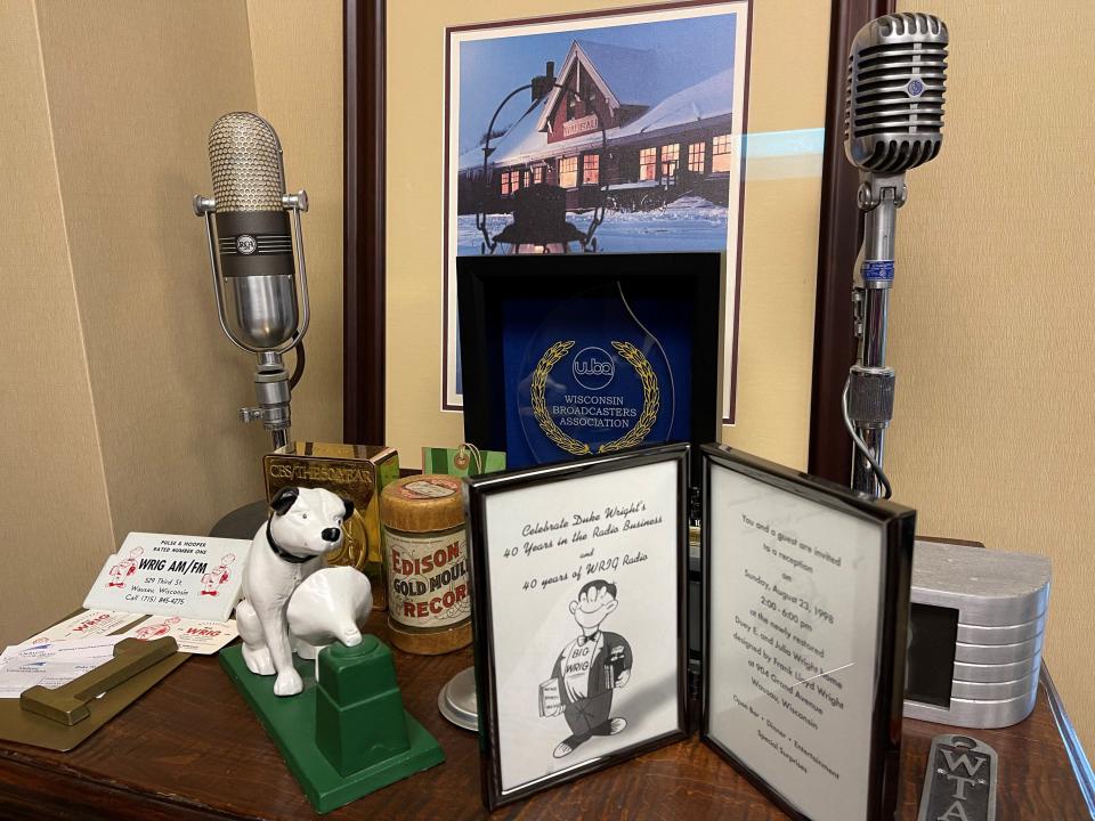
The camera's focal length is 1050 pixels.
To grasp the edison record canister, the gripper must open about five centimetres.
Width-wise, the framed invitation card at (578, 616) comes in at twelve centimetres.
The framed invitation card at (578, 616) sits fifty-eight centimetres from the camera.
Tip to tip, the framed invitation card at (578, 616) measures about nineteen centimetres.
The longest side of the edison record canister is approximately twelve centimetres.
